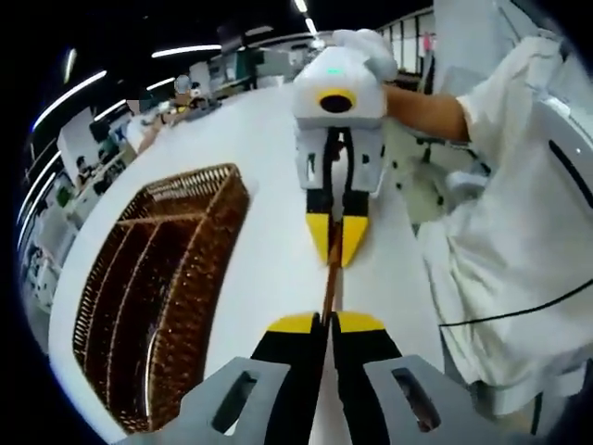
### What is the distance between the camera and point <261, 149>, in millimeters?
378 mm.

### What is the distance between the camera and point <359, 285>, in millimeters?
173 mm.

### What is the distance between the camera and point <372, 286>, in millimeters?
171 mm.

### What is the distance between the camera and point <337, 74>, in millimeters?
111 mm.

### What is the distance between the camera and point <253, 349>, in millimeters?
138 mm.

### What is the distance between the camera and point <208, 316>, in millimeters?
158 mm.

